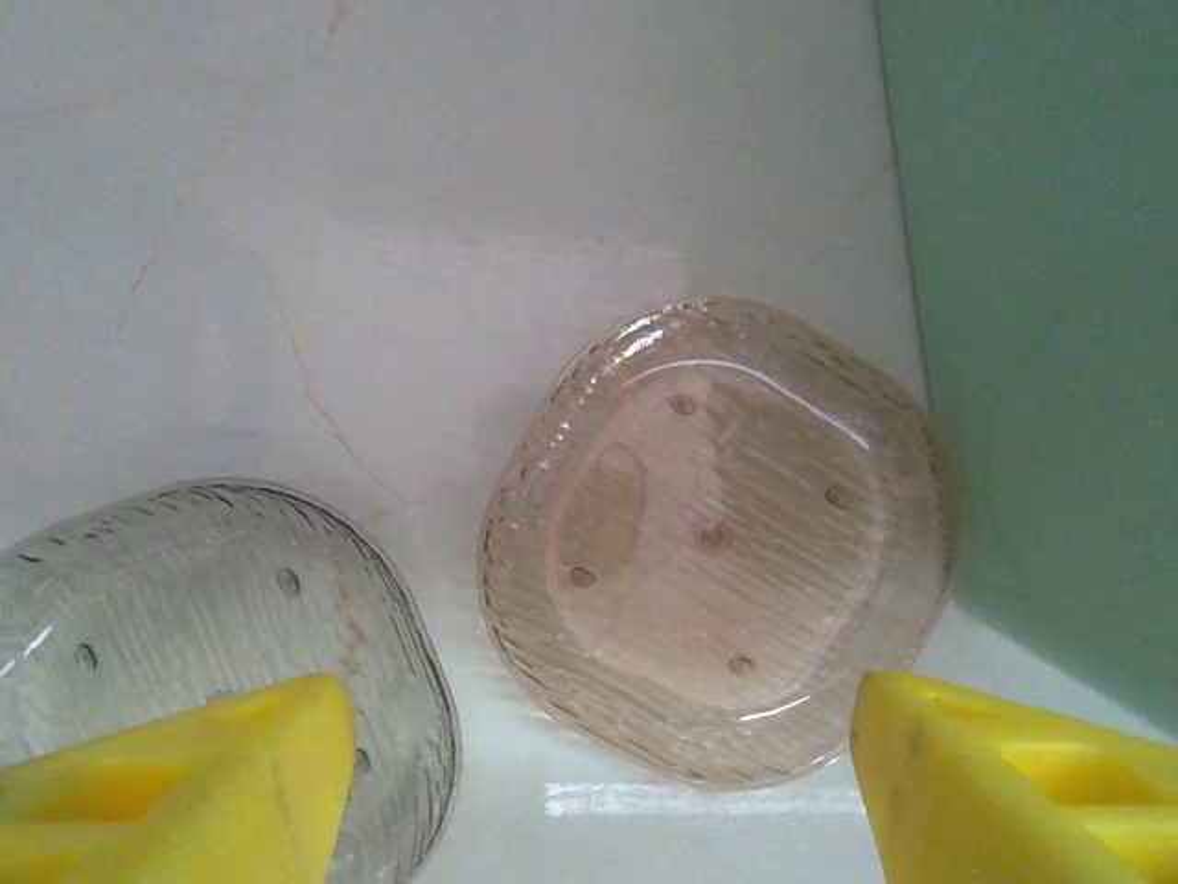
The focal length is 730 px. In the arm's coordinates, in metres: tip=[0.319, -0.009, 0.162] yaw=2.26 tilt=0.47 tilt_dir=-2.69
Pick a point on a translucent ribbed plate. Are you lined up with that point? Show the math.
Translucent ribbed plate: pixel (718, 533)
Where the gripper would land: (550, 551)
Gap right in the image ≈ 0.056 m
Gap up in the image ≈ 0.004 m
Image right, in the arm's axes = (cos(yaw), sin(yaw)) = (cos(2.26), sin(2.26)) = (-0.636, 0.772)
Image up, in the arm's axes = (-sin(yaw), cos(yaw)) = (-0.772, -0.636)
Move = gap right × image right + gap up × image up = 0.056 × (-0.636, 0.772) + 0.004 × (-0.772, -0.636) = (-0.039, 0.041) m
New position = tip + move = (0.319, -0.009) + (-0.039, 0.041) = (0.280, 0.032) m
Distance to move = √((-0.039)² + 0.041²) = 0.057 m
Lined up (within 0.02 m)? 0.057 ≥ 0.02, so no
